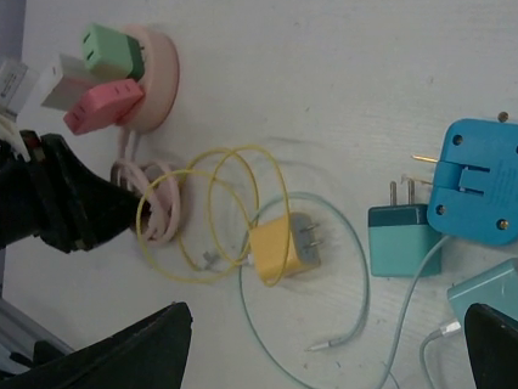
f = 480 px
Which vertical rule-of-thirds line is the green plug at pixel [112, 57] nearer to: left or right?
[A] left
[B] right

A

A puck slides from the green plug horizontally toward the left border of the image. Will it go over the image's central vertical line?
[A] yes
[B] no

B

